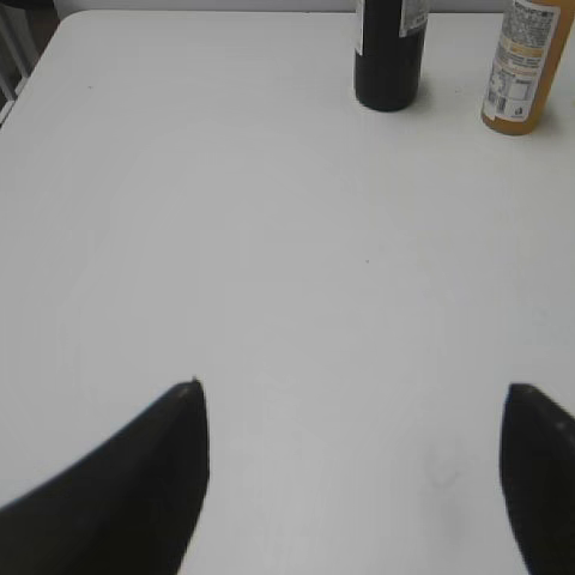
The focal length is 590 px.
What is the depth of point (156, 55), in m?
0.600
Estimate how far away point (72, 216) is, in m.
0.458
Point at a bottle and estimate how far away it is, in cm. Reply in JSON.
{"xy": [536, 26], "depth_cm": 44.9}
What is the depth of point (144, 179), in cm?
48.6
